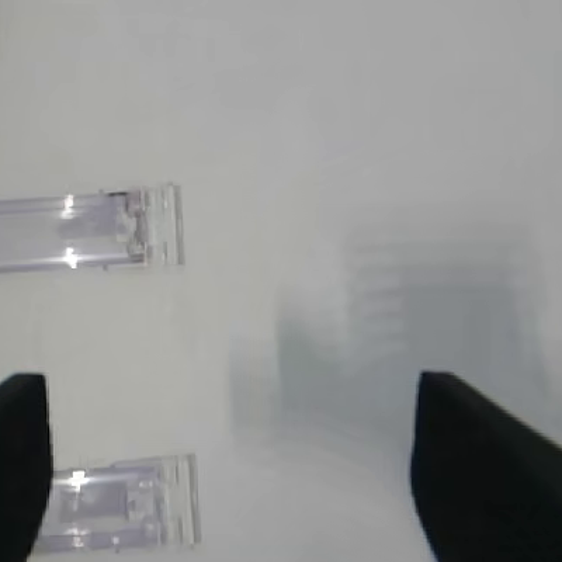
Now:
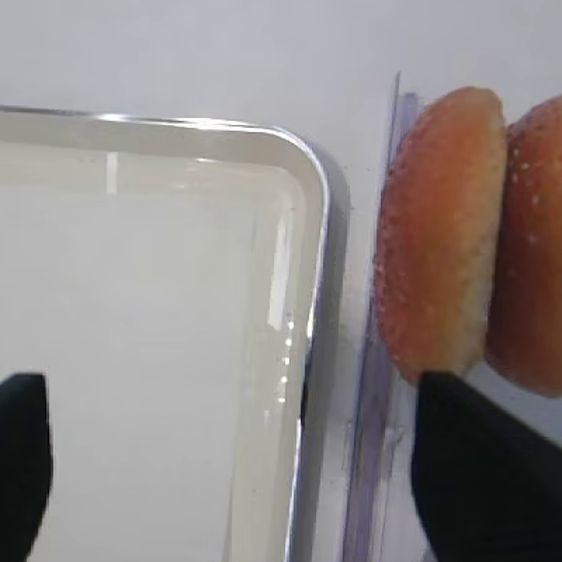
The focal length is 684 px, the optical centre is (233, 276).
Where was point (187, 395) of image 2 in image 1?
out of view
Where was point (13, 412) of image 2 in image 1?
on the gripper
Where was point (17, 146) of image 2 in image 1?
out of view
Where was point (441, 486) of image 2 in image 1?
on the gripper
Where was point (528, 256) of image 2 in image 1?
out of view
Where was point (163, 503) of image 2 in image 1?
out of view
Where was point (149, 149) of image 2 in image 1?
out of view
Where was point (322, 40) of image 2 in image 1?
out of view
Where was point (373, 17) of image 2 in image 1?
out of view
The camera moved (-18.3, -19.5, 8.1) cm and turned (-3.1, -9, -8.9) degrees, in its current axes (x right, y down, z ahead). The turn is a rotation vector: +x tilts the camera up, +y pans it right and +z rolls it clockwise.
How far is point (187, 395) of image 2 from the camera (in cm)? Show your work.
Same point in image 1: out of view, so can't triangulate
Estimated depth: about 28.6 cm
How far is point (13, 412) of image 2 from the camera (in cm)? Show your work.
Same point in image 1: it moves with the camera, so can't triangulate
Estimated depth: about 10.3 cm
